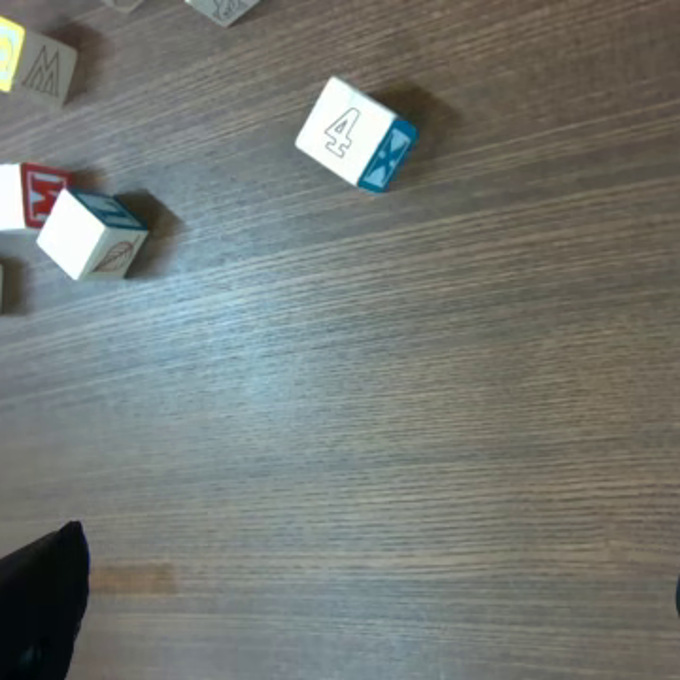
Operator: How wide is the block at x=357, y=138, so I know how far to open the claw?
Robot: 3.9 centimetres.
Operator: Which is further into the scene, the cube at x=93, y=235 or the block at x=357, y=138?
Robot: The cube.
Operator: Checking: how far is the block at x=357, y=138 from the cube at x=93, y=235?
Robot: 12.9 centimetres.
